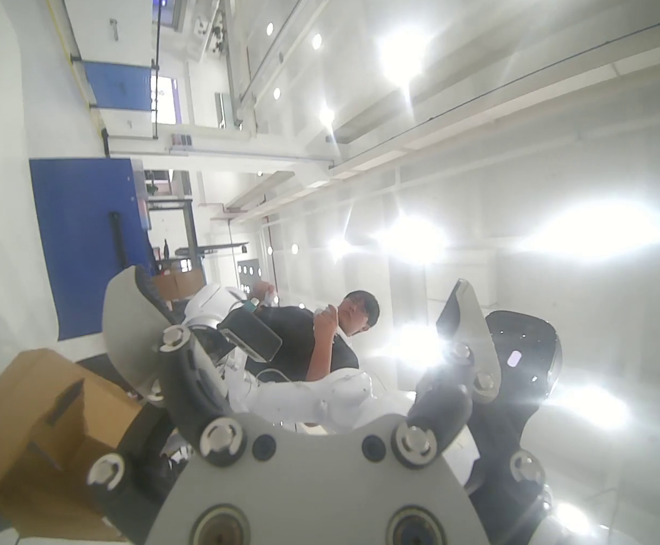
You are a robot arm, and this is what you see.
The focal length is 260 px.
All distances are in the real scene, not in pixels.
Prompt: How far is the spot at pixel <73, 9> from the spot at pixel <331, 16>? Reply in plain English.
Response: Straight line: 423cm.

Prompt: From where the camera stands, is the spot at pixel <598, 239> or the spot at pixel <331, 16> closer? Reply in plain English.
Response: The spot at pixel <598, 239> is closer to the camera.

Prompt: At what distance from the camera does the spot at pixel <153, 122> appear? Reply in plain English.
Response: The spot at pixel <153, 122> sits about 514cm away.

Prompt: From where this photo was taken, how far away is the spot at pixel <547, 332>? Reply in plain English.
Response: Depth: 51cm.

